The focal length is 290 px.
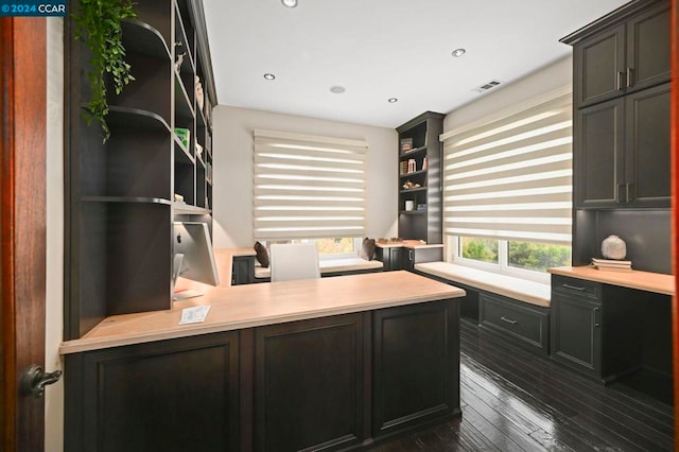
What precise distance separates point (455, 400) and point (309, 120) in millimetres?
4105

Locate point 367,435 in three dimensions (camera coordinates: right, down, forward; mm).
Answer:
(157, 1172, 1607)

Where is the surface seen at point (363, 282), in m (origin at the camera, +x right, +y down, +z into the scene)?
(0.17, 0.40, 2.04)

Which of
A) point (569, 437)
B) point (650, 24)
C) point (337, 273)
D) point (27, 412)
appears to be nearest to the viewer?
point (27, 412)

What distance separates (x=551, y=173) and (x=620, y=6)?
1.39m

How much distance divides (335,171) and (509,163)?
2.46 metres

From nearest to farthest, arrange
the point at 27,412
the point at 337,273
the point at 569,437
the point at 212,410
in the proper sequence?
the point at 27,412 → the point at 212,410 → the point at 569,437 → the point at 337,273

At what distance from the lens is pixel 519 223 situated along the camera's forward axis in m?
3.32

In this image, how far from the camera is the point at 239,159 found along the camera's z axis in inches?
167

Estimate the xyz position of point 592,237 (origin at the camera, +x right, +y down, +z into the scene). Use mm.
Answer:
(2411, 106, 2738)

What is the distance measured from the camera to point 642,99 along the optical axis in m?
2.18

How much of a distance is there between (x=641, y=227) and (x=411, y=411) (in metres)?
2.51

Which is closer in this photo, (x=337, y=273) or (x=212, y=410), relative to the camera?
(x=212, y=410)

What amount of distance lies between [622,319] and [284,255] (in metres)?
2.87

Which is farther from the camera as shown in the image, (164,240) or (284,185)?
(284,185)

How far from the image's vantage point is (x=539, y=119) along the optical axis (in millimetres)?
3107

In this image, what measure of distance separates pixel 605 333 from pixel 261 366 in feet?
8.59

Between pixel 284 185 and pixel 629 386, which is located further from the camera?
pixel 284 185

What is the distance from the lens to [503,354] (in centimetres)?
276

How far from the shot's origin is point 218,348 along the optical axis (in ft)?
4.27

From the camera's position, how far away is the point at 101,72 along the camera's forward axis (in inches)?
42.1

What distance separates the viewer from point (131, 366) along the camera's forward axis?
3.85 feet

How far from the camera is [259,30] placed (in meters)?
2.47
